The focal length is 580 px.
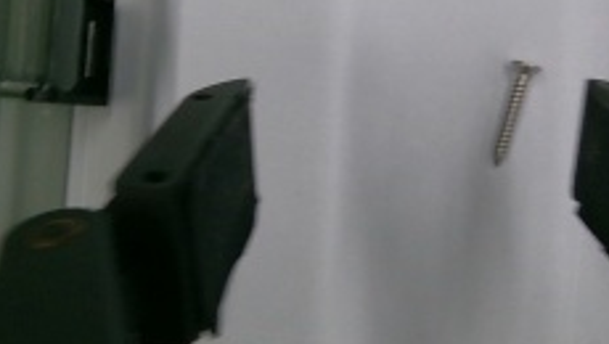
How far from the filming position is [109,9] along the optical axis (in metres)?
0.138

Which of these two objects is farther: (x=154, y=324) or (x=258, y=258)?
(x=258, y=258)

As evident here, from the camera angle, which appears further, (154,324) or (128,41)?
(128,41)

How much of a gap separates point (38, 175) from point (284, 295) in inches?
2.64

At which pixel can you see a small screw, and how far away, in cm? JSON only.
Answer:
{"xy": [512, 112], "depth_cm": 13.0}

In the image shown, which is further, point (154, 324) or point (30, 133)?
point (30, 133)

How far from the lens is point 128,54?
5.75 inches

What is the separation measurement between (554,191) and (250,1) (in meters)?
0.086

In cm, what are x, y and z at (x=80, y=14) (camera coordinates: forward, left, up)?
(12.6, 4.7, 3.4)

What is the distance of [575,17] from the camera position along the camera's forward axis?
12.6cm

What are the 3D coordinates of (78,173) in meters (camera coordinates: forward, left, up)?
(0.150, 0.055, 0.000)

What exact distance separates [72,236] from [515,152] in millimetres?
98

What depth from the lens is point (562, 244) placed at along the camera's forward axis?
5.13 inches

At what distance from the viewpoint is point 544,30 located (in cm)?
12.7

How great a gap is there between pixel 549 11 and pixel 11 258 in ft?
0.384

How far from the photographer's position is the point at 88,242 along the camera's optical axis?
6.7 centimetres

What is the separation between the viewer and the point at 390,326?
13.9 centimetres

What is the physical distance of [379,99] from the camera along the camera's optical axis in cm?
13.6
